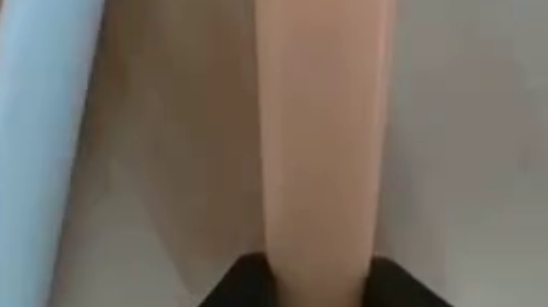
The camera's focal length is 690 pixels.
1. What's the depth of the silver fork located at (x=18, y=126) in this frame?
approx. 10.5cm
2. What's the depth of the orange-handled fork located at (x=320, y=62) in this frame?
approx. 8.9cm
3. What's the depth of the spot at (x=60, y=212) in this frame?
approx. 11.3cm
